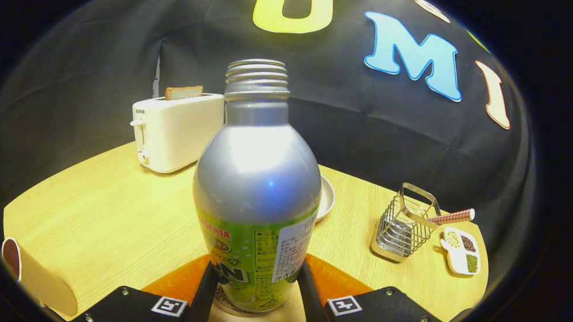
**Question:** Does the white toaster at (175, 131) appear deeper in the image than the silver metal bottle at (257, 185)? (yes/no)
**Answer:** Yes

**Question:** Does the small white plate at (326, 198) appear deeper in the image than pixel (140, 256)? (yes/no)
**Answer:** Yes

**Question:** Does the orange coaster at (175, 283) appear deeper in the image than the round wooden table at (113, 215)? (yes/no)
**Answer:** No

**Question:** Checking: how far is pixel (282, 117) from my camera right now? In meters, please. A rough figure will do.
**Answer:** The camera is 0.08 meters from pixel (282, 117).

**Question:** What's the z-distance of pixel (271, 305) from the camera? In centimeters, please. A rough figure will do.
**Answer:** Close to 11 centimeters.

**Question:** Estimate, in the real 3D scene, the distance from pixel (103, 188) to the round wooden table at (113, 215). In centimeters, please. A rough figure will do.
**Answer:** 12 centimeters

